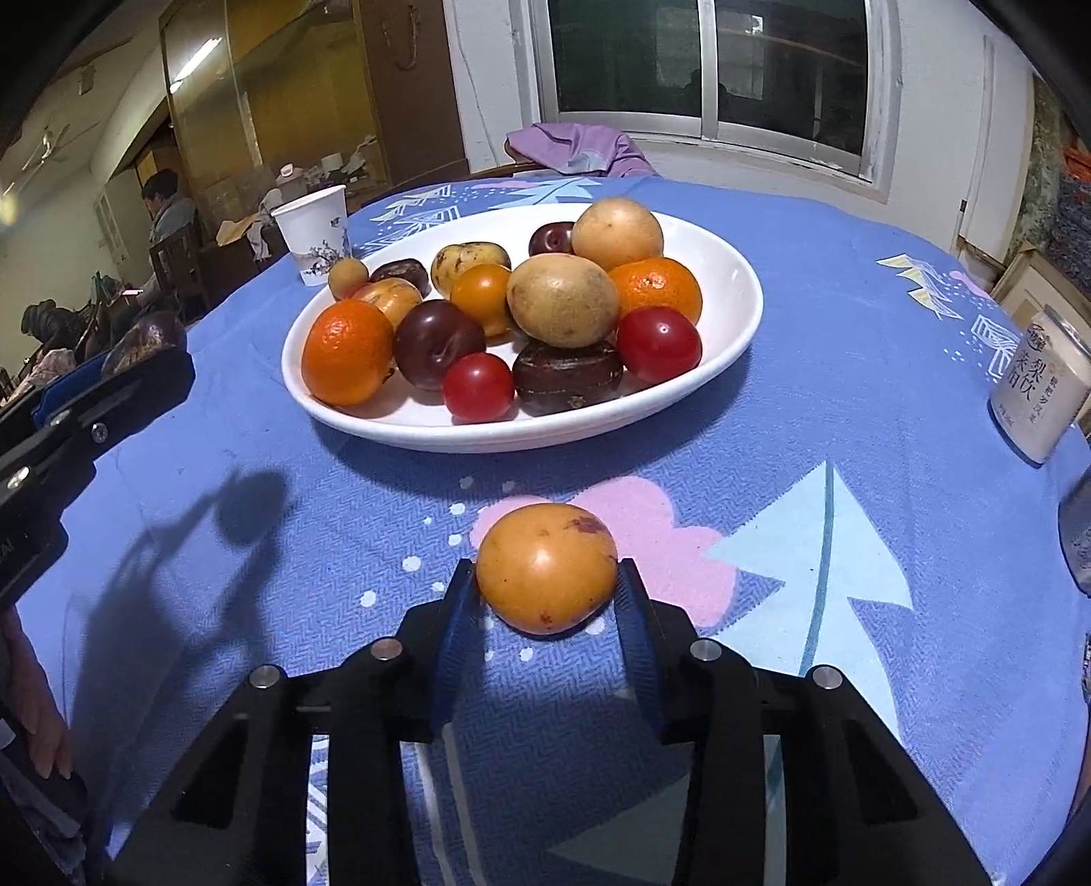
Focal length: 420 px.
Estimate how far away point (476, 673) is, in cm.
11.4
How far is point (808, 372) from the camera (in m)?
0.186
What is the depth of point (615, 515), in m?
0.145
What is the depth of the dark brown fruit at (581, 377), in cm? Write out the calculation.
Actual size ≈ 4.0 cm
Endpoints: (513, 377), (621, 377)
Size in pixels = 621 − 513 = 108 px
Depth = focal length × actual size ÷ size in pixels = 420 × 4.0 ÷ 108 = 15.6 cm
